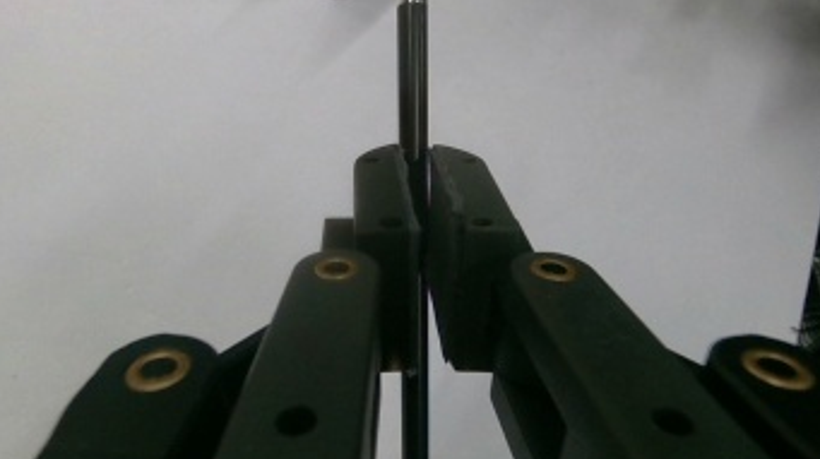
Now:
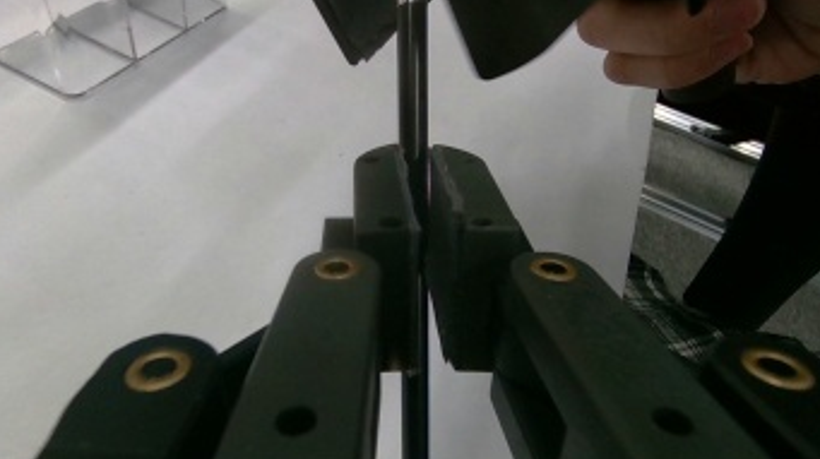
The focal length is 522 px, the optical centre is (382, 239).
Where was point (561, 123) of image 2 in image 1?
[759, 34]
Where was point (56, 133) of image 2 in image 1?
[330, 24]
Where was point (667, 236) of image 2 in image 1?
hidden
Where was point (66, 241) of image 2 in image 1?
[359, 108]
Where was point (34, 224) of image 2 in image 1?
[333, 94]
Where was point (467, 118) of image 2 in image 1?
[669, 26]
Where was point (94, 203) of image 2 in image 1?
[373, 80]
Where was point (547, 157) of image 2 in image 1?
[746, 64]
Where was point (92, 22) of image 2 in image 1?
out of view
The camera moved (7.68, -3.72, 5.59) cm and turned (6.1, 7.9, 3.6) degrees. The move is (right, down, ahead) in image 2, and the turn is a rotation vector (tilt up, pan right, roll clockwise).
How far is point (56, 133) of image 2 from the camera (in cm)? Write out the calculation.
Match in image 1: (330, 24)
Lens distortion: small
With the camera's turn undone = (330, 24) rotated by (-6.1, -7.9, -3.6) degrees = (247, 88)
Shift in x = 247 − 56 = 191 px
Pixels from centre = 247 − 382 = -135 px
Depth = (focal length × move right − pixels from centre × move ahead) ÷ shift = (522 × 7.68 − (-135) × 5.59) ÷ 191 = (4008.96 − (-754.65)) ÷ 191 = 4763.61 ÷ 191 = 24.9 cm
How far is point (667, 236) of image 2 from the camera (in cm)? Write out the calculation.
Match in image 1: hidden, so can't triangulate
Depth ≈ 117.6 cm
